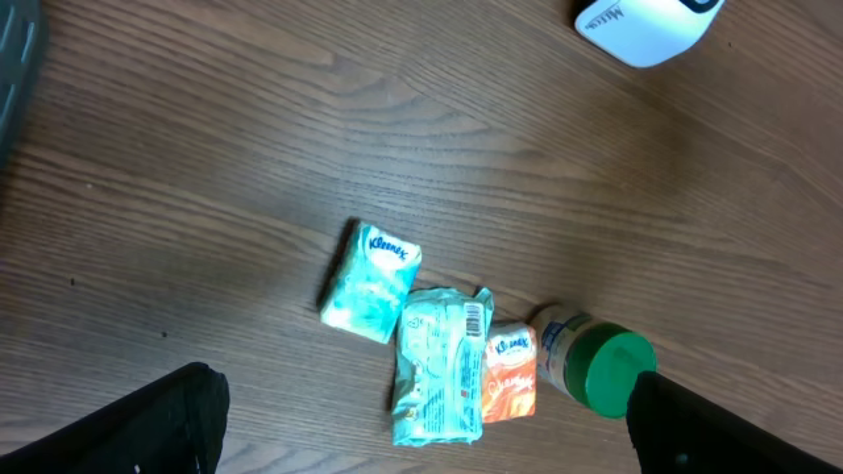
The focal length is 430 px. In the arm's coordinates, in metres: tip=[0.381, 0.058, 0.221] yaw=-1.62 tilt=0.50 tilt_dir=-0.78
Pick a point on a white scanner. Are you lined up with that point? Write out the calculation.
White scanner: at (646, 30)
Going straight down, the gripper lands at: (313, 255)
Error right in the picture ≈ 0.250 m
Error up in the picture ≈ 0.174 m
Picture right, in the arm's axes = (cos(yaw), sin(yaw)) = (cos(-1.62), sin(-1.62)) = (-0.049, -0.999)
Picture up, in the arm's axes = (-sin(yaw), cos(yaw)) = (0.999, -0.049)
Move = error right × picture right + error up × picture up = 0.250 × (-0.049, -0.999) + 0.174 × (0.999, -0.049) = (0.162, -0.258) m
Goal = tip + move = (0.381, 0.058) + (0.162, -0.258) = (0.543, -0.200) m
Length of the move = √(0.162² + (-0.258)²) = 0.305 m
Lined up (within 0.02 m)? 0.305 ≥ 0.02, so no
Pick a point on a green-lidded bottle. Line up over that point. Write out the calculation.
Green-lidded bottle: at (596, 356)
Going straight down, the gripper lands at: (313, 255)
Error right in the picture ≈ 0.185 m
Error up in the picture ≈ -0.068 m
Picture right, in the arm's axes = (cos(yaw), sin(yaw)) = (cos(-1.62), sin(-1.62)) = (-0.049, -0.999)
Picture up, in the arm's axes = (-sin(yaw), cos(yaw)) = (0.999, -0.049)
Move = error right × picture right + error up × picture up = 0.185 × (-0.049, -0.999) + (-0.068) × (0.999, -0.049) = (-0.077, -0.181) m
Goal = tip + move = (0.381, 0.058) + (-0.077, -0.181) = (0.304, -0.123) m
Length of the move = √((-0.077)² + (-0.181)²) = 0.197 m
Lined up before the move (within 0.02 m)? 0.197 ≥ 0.02, so no
